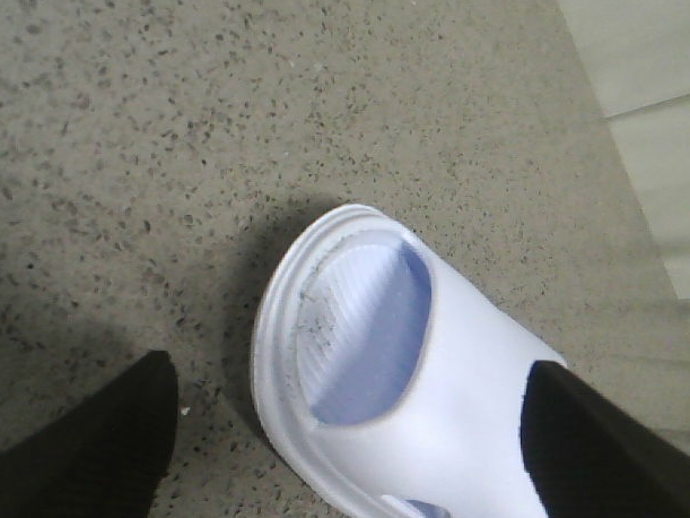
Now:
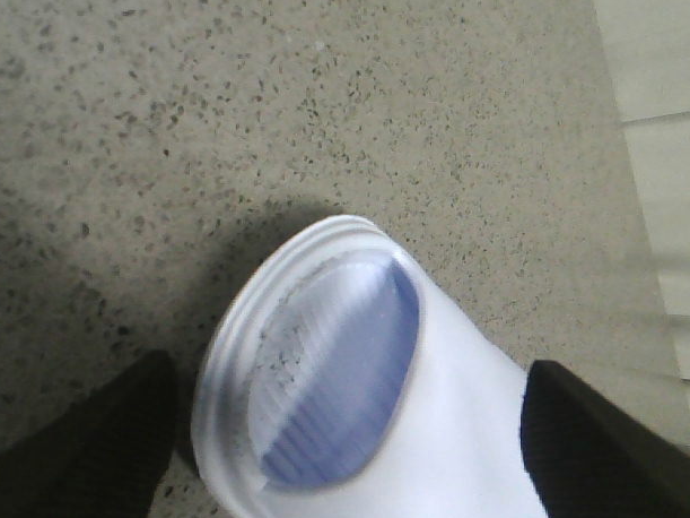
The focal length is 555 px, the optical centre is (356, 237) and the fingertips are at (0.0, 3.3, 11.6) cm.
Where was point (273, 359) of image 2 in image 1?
[311, 323]
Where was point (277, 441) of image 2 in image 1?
[321, 395]
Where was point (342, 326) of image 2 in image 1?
[365, 302]
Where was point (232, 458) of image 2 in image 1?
[287, 401]
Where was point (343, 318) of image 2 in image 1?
[365, 295]
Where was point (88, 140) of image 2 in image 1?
[143, 154]
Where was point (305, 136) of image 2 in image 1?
[315, 143]
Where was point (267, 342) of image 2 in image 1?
[305, 304]
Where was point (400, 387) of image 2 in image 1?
[418, 353]
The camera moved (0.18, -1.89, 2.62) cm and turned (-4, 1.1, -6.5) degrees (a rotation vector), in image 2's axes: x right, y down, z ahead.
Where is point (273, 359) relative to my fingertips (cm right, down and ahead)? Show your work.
Same point in image 1: (311, 323)
Lens distortion: small
Corrected for the turn = (311, 323) rotated by (4, -1.1, 6.5) degrees = (293, 278)
Disparity in y = 278 - 359 = -81 px
Pixels from centre = 278 - 237 = 41 px
Depth = (focal length * move down - pixels from centre * move ahead) / disparity = (555 * (-1.89) - 41 * 2.62) / (-81) = (-1048.95 - 107.42) / (-81) = -1156.37 / (-81) = 14.3 cm
Right of the camera = (x - centre x) * depth / focal length = (273 - 356) * 14.3 / 555 = -2.1 cm
Down from the camera = (y - centre y) * depth / focal length = (359 - 237) * 14.3 / 555 = 3.1 cm
Offset = (right, down, depth) - fingertips = (-2.1, 3.1, 14.3) - (0.0, 3.3, 11.6) = (-2.1, -0.2, 2.7) cm
Would closing now pinch that exact spot? no
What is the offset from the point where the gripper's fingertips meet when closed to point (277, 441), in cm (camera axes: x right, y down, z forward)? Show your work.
Same point in image 1: (321, 395)
Lens distortion: small
Corrected for the turn = (321, 395) rotated by (4, -1.1, 6.5) degrees = (296, 349)
Disparity in y = 349 - 441 = -92 px
Pixels from centre = 349 - 237 = 112 px
Depth = (focal length * move down - pixels from centre * move ahead) / disparity = (555 * (-1.89) - 112 * 2.62) / (-92) = (-1048.95 - 293.44) / (-92) = -1342.39 / (-92) = 14.6 cm
Right of the camera = (x - centre x) * depth / focal length = (277 - 356) * 14.6 / 555 = -2.1 cm
Down from the camera = (y - centre y) * depth / focal length = (441 - 237) * 14.6 / 555 = 5.4 cm
Offset = (right, down, depth) - fingertips = (-2.1, 5.4, 14.6) - (0.0, 3.3, 11.6) = (-2.1, 2.1, 3.0) cm
Would closing now pinch that exact spot? no
